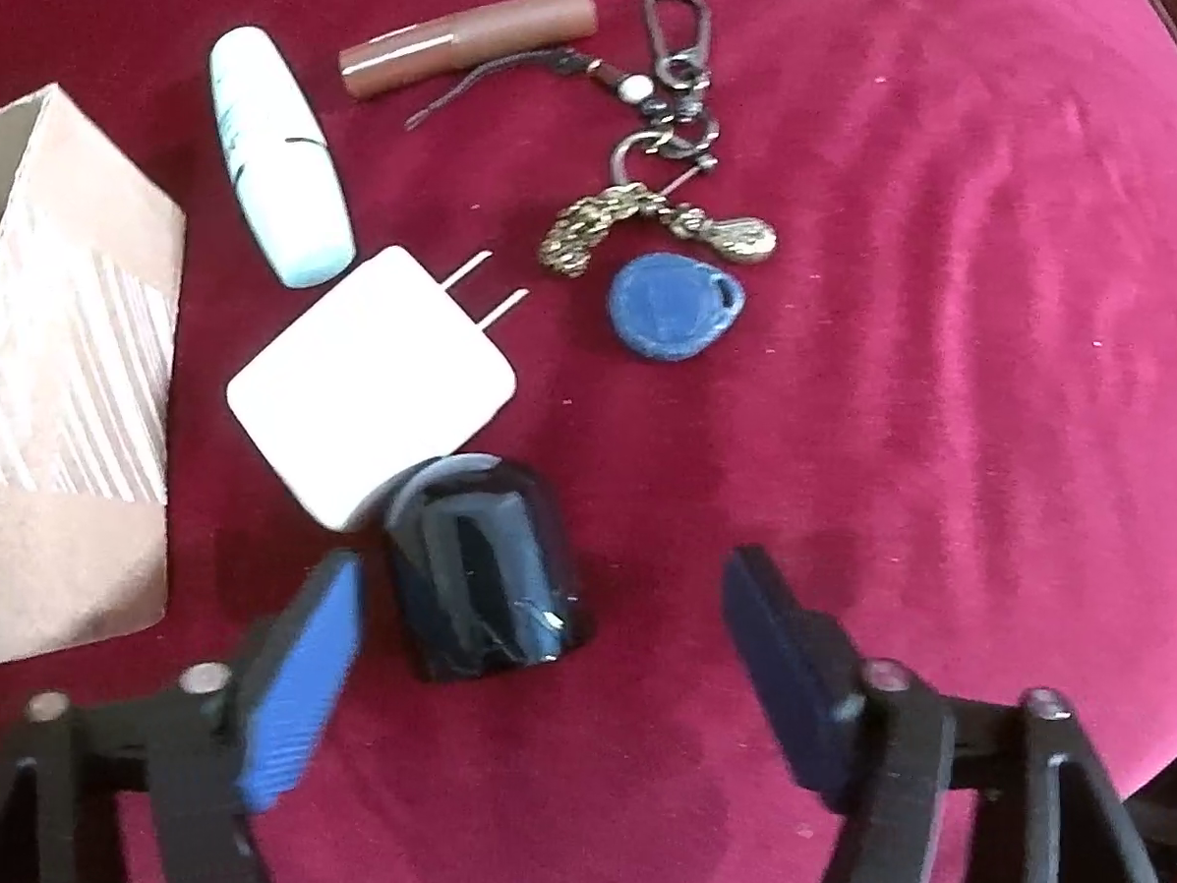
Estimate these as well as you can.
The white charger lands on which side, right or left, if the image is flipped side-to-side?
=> Right
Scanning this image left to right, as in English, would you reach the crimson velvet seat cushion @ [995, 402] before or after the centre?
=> After
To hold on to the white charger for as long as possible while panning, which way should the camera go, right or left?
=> Left
